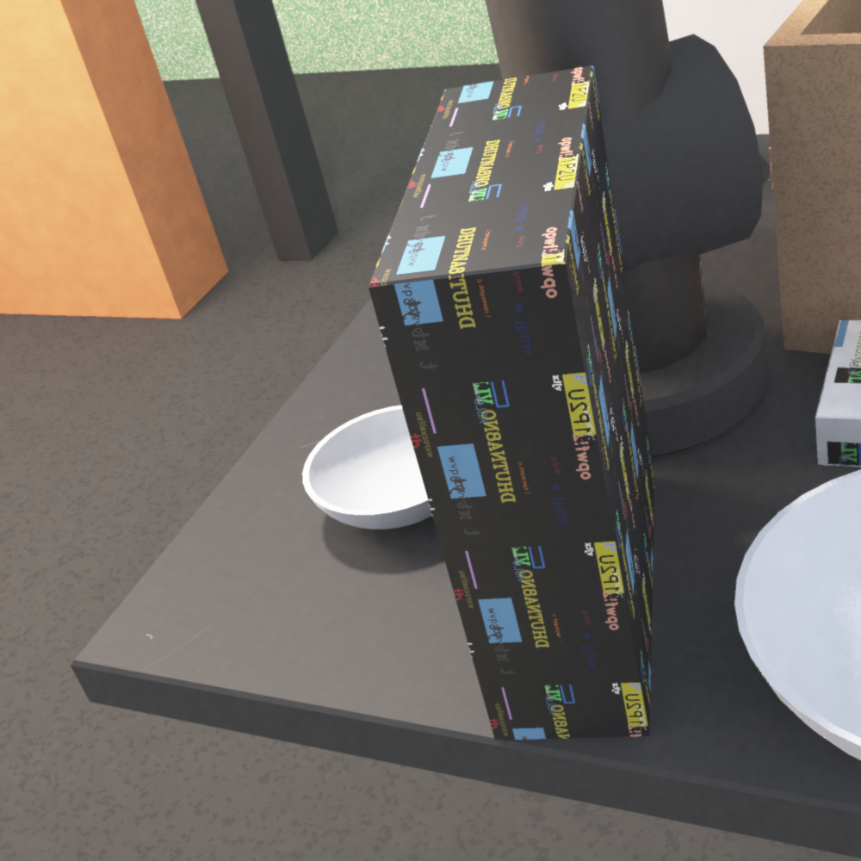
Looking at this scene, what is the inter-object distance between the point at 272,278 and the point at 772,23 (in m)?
1.742

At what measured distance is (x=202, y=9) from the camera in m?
2.559

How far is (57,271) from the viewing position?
110.75 inches

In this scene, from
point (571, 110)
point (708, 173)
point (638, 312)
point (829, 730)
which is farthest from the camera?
point (638, 312)

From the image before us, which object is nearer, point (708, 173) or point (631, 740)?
point (631, 740)

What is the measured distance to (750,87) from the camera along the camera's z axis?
4.155ft

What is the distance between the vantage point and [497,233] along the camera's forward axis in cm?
39.7

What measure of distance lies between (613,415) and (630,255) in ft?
0.485

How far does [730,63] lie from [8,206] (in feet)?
6.344

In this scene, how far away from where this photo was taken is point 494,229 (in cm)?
40.0

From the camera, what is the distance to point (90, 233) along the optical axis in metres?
2.699

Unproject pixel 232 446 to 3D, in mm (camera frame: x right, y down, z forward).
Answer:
(-361, 29, 2281)

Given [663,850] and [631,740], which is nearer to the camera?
[631,740]

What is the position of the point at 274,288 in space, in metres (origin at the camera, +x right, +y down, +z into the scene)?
(-0.346, -0.313, 2.775)

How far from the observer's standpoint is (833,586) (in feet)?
1.676

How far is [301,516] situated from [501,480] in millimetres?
251

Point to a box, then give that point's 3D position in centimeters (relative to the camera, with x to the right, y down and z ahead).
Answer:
(528, 402), at (3.1, -0.9, 40.4)

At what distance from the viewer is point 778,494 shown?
23.18 inches
